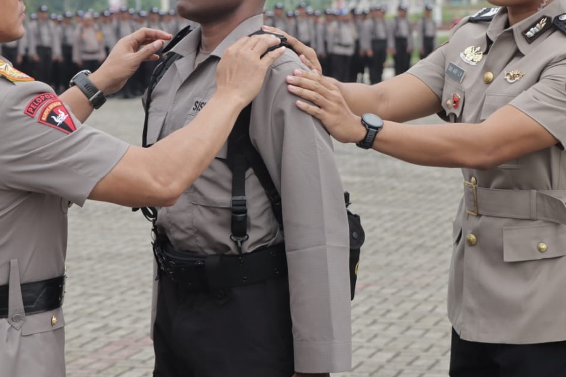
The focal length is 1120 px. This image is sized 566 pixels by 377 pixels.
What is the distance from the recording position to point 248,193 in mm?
2720

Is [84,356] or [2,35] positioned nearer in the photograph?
[2,35]

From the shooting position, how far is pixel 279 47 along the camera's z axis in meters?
2.65

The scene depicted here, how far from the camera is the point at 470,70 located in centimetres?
314

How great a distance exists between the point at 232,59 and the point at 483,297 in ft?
3.18

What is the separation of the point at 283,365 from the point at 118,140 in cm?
69

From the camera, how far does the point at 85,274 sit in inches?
303

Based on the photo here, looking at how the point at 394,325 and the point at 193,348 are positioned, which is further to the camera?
the point at 394,325

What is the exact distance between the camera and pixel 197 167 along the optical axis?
97.0 inches

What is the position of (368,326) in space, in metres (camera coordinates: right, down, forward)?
(0.48, 0.78, 6.38)

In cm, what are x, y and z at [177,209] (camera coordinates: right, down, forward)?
(-27, 5, 279)

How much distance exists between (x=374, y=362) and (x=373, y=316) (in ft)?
2.87

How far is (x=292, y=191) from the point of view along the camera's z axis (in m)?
2.64

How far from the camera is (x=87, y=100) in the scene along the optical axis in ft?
10.3

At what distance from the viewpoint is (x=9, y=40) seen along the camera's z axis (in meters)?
2.74

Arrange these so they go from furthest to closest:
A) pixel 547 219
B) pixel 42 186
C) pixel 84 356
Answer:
pixel 84 356, pixel 547 219, pixel 42 186

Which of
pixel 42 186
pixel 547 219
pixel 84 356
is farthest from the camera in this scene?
pixel 84 356

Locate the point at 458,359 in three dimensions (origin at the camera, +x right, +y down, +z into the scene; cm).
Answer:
(48, 47, 314)

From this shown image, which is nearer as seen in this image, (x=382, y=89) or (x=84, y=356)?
(x=382, y=89)

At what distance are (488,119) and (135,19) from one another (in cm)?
2506

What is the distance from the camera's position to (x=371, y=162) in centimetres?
1375

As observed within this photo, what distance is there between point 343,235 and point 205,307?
383mm

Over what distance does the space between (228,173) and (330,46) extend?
24.3 meters
